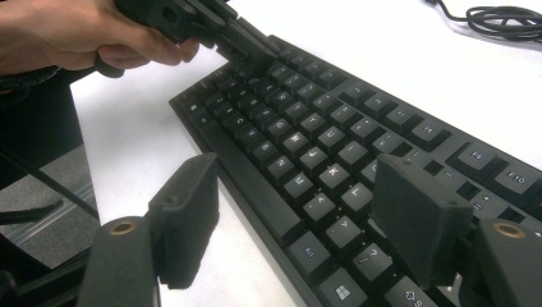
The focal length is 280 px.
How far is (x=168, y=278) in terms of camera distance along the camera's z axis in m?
0.072

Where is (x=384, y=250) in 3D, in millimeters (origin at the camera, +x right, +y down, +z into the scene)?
(54, 46, 133)

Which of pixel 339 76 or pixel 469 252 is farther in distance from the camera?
pixel 339 76

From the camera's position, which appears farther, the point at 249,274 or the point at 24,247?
the point at 24,247

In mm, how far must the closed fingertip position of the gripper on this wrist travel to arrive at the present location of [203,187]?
40

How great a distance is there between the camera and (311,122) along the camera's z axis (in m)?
0.192

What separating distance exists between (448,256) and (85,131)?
0.344 meters

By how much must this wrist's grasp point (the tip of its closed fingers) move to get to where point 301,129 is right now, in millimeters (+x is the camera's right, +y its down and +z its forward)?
(12, -23, 82)

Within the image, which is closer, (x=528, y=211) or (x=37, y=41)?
(x=528, y=211)

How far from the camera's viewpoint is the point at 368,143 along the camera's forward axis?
0.172 meters

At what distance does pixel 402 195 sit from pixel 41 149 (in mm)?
1415

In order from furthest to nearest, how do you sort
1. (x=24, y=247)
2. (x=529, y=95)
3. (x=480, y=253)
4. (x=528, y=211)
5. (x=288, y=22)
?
(x=24, y=247), (x=288, y=22), (x=529, y=95), (x=528, y=211), (x=480, y=253)

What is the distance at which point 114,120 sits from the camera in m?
0.298

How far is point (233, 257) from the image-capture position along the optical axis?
0.552ft

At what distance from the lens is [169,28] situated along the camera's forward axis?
0.180m

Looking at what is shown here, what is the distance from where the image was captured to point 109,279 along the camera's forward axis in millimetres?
52

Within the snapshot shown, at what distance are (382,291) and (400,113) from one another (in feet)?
0.349

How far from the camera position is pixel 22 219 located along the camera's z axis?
1.083 m

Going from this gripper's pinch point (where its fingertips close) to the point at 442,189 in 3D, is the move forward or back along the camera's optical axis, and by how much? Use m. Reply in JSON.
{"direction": "back", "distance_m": 0.040}

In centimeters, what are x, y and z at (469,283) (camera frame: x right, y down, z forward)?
(4.7, 3.0, 6.4)

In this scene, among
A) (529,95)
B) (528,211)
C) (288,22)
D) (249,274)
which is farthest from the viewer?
(288,22)

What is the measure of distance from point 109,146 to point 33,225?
123.8cm

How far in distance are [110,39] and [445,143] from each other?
0.766ft

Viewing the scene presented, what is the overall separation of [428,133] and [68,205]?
55.23 inches

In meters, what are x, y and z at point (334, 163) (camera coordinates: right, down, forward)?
(0.040, 0.006, 0.174)

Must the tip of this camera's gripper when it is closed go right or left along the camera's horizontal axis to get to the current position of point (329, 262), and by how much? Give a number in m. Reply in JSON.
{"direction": "right", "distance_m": 0.019}

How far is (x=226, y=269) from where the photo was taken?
165mm
